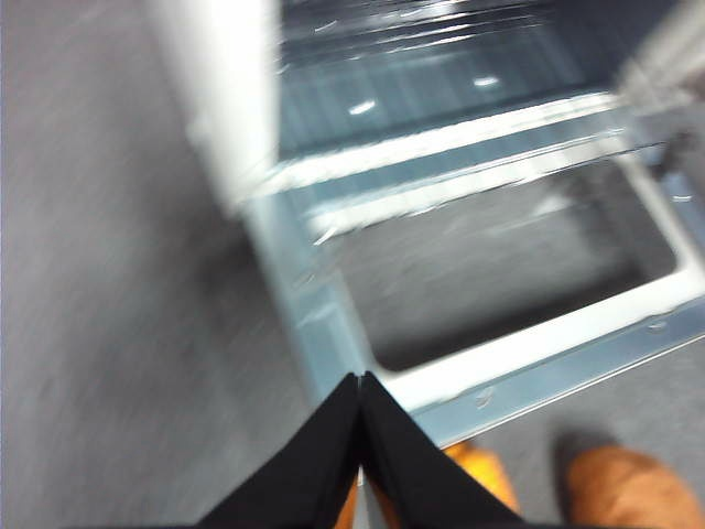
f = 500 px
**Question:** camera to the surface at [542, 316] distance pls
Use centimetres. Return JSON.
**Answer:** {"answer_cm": 34.2}

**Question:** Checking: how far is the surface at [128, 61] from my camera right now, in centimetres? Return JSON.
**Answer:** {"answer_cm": 35.8}

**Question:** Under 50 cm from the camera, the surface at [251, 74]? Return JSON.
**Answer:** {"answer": true}

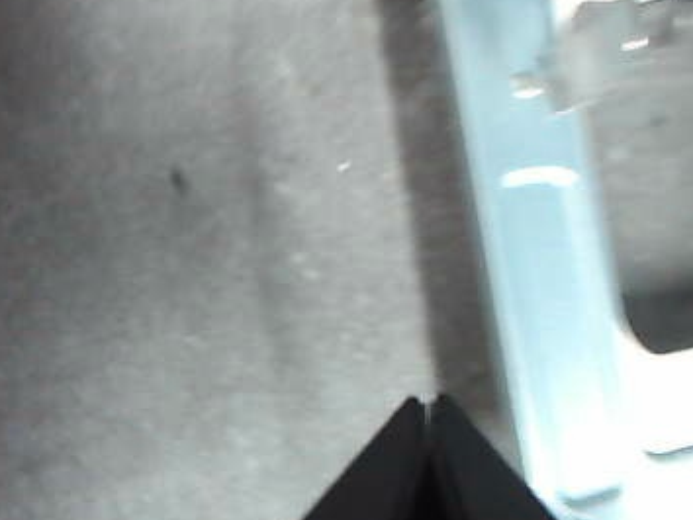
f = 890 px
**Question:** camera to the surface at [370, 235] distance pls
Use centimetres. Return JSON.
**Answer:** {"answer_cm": 22.7}

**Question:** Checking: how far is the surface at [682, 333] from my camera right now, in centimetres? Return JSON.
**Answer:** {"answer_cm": 25.9}

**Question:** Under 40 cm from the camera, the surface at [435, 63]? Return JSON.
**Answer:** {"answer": true}

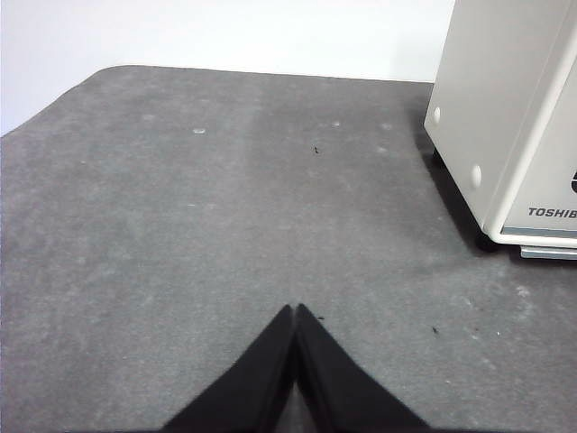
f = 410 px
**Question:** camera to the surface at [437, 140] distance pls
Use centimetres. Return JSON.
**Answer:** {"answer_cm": 41.7}

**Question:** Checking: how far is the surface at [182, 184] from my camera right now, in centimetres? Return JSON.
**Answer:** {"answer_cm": 39.9}

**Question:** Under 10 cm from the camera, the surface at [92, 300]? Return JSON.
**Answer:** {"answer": false}

